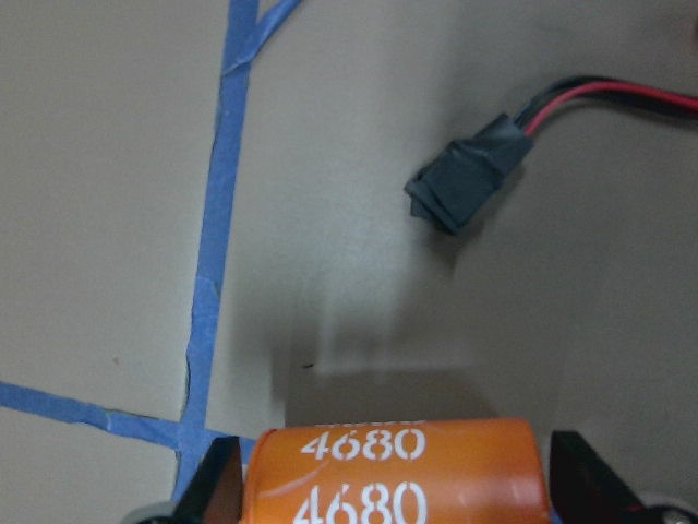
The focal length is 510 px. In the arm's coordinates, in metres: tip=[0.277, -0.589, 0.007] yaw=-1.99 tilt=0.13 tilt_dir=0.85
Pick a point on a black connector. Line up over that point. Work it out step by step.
Black connector: at (449, 190)
Going straight down, the gripper lands at: (391, 445)
Gap right in the picture ≈ 0.019 m
Gap up in the picture ≈ 0.078 m
Picture right, in the arm's axes = (cos(yaw), sin(yaw)) = (cos(-1.99), sin(-1.99)) = (-0.407, -0.913)
Picture up, in the arm's axes = (-sin(yaw), cos(yaw)) = (0.913, -0.407)
Move = gap right × picture right + gap up × picture up = 0.019 × (-0.407, -0.913) + 0.078 × (0.913, -0.407) = (0.063, -0.049) m
Target = tip + move = (0.277, -0.589) + (0.063, -0.049) = (0.340, -0.638) m
Distance to move = √(0.063² + (-0.049)²) = 0.080 m
Lined up before moving (within 0.02 m)? 0.080 ≥ 0.02, so no
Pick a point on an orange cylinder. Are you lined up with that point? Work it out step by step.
Orange cylinder: at (473, 472)
Going straight down, the gripper lands at: (391, 445)
Gap right in the picture ≈ 0.023 m
Gap up in the picture ≈ 0.006 m (as if seen from straight overhead; perspective puts the point's pixel below the landing spot)
Picture right, in the arm's axes = (cos(yaw), sin(yaw)) = (cos(-1.99), sin(-1.99)) = (-0.407, -0.913)
Picture up, in the arm's axes = (-sin(yaw), cos(yaw)) = (0.913, -0.407)
Move = gap right × picture right + gap up × picture up = 0.023 × (-0.407, -0.913) + 0.006 × (0.913, -0.407) = (-0.004, -0.023) m
Target = tip + move = (0.277, -0.589) + (-0.004, -0.023) = (0.273, -0.612) m
Distance to move = √((-0.004)² + (-0.023)²) = 0.023 m
Lined up (within 0.02 m)? 0.023 ≥ 0.02, so no
